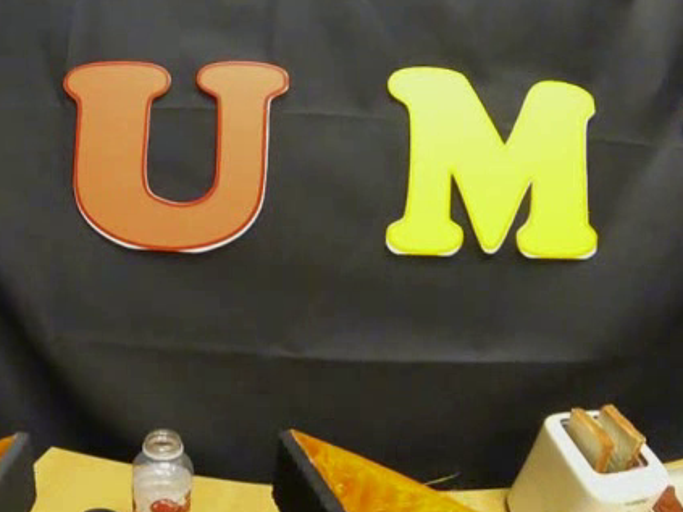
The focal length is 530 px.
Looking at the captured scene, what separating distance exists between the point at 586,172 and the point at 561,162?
0.050 m

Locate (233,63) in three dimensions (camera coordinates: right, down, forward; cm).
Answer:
(-12.5, -27.7, 60.5)

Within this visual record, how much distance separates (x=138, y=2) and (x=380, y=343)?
61.2 centimetres

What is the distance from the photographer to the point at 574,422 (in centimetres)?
52.5

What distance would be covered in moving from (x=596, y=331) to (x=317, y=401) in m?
0.437

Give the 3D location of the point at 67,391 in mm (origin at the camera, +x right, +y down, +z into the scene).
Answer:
(-373, 226, 630)

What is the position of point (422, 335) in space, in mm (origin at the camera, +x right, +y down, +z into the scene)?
(114, 120, 695)

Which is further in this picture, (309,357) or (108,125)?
(309,357)

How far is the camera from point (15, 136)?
568mm

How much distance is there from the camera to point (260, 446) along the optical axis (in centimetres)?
68.3

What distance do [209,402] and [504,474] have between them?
491mm

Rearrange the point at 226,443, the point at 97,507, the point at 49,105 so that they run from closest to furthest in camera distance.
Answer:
the point at 97,507 → the point at 49,105 → the point at 226,443

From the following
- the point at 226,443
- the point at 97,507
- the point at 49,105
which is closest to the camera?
the point at 97,507

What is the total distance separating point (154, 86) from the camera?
593 millimetres

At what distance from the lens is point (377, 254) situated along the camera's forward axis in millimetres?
668

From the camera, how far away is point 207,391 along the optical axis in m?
0.658

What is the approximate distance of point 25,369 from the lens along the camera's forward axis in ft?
2.049

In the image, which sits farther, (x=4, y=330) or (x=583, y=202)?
(x=583, y=202)

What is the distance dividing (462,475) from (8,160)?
853 mm

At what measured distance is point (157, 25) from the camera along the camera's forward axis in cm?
58.4

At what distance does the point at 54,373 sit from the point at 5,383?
9.2 cm

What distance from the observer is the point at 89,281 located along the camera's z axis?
61.0 cm
